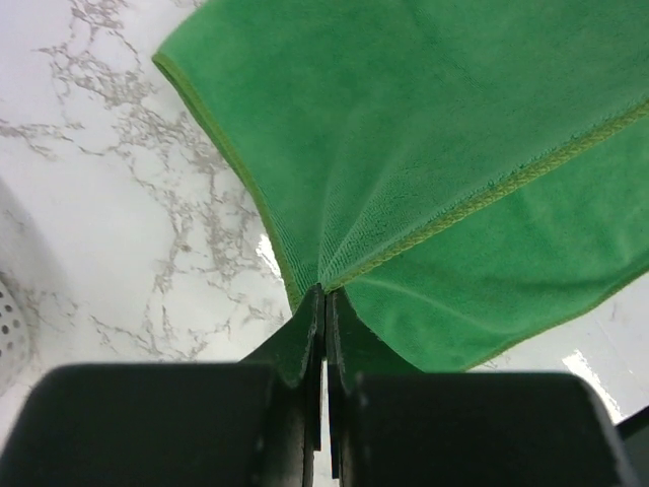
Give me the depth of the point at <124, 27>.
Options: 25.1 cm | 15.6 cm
25.1 cm
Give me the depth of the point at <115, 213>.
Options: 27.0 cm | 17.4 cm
27.0 cm
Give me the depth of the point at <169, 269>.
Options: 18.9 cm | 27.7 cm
27.7 cm
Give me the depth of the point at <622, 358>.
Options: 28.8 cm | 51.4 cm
28.8 cm
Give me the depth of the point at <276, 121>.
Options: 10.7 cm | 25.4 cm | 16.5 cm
25.4 cm
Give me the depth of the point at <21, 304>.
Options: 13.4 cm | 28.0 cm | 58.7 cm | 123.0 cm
28.0 cm
